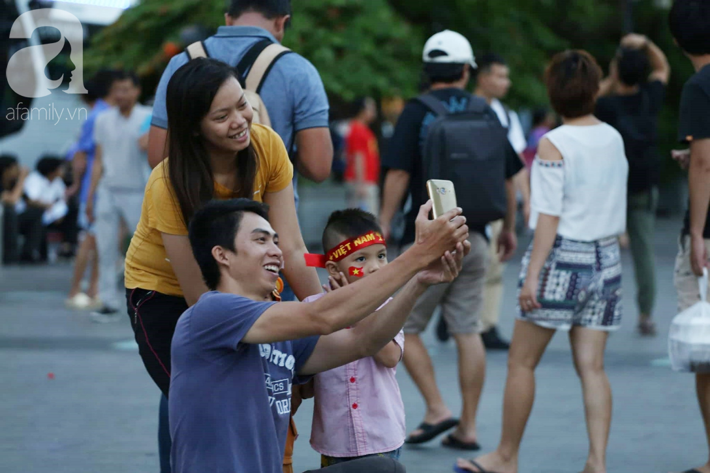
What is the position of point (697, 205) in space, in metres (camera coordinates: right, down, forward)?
(1.50, -0.14, 8.79)

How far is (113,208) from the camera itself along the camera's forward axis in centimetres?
1759

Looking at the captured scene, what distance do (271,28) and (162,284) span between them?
1.76 m

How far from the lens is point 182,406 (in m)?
5.74

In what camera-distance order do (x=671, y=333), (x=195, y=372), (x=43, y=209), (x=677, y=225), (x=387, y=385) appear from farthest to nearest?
(x=677, y=225) > (x=43, y=209) > (x=671, y=333) > (x=387, y=385) > (x=195, y=372)

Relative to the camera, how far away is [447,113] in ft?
34.0

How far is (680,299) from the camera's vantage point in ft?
30.4

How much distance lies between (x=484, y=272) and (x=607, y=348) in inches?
198

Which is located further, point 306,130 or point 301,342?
point 306,130

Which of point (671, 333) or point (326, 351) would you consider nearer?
point (326, 351)

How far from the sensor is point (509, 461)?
9.11m

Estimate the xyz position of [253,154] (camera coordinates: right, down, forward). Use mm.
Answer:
(-326, -264, 6465)

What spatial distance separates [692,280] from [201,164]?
11.4 ft

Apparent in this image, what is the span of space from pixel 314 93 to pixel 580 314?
1.77 metres

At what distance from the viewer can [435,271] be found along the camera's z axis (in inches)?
220

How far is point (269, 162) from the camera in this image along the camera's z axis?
666 centimetres

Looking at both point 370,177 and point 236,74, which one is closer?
point 236,74

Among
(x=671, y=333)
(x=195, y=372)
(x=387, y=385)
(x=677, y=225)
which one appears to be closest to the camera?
(x=195, y=372)

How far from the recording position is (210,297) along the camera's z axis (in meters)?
5.68

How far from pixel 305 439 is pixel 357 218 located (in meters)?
3.83

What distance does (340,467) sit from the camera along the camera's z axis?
6227 mm

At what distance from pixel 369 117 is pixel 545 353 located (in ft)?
56.4

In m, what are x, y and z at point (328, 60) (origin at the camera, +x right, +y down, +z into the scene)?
(-0.36, -2.42, 27.72)
